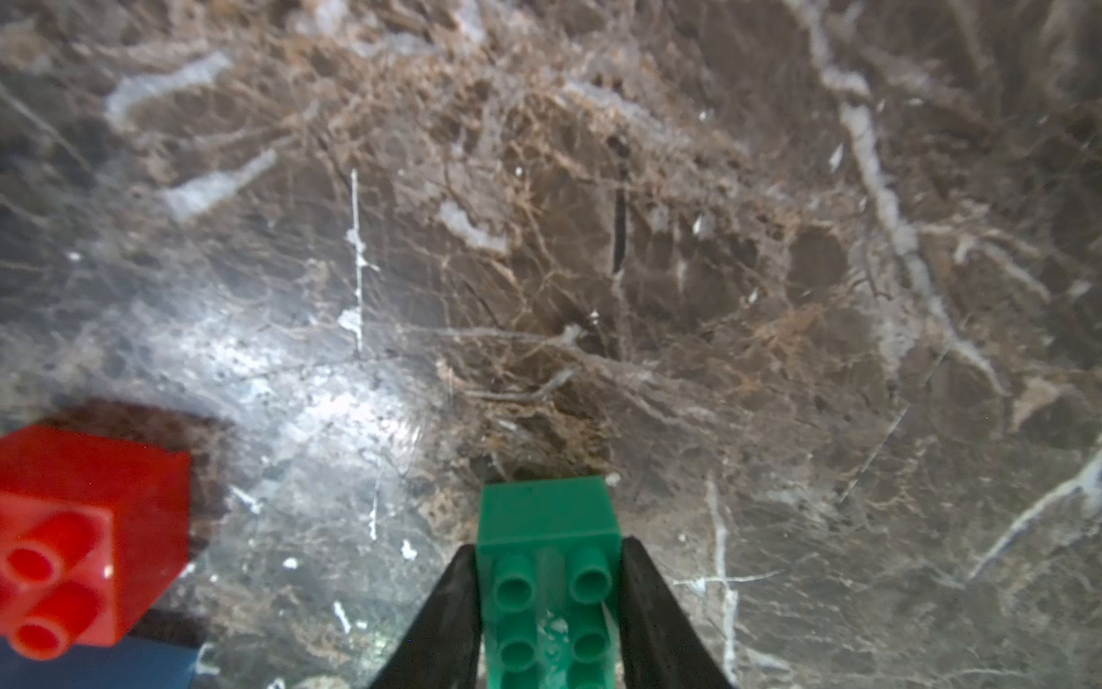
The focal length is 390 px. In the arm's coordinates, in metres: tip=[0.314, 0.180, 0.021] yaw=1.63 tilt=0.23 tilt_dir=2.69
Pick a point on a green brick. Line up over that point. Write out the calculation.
Green brick: pixel (549, 525)
Where the gripper would land: (552, 563)
Offset right in the picture ≈ -0.001 m
Offset up in the picture ≈ 0.014 m
Picture right, in the arm's axes = (cos(yaw), sin(yaw)) = (cos(1.63), sin(1.63)) = (-0.059, 0.998)
Picture up, in the arm's axes = (-sin(yaw), cos(yaw)) = (-0.998, -0.059)
Move = offset right · picture right + offset up · picture up = -0.001 · (-0.059, 0.998) + 0.014 · (-0.998, -0.059) = (-0.014, -0.002) m
Target = tip + move = (0.314, 0.180) + (-0.014, -0.002) = (0.300, 0.178) m
Distance to move = √((-0.014)² + (-0.002)²) = 0.014 m
Lined up to begin with (within 0.02 m)? 0.014 < 0.02, so yes
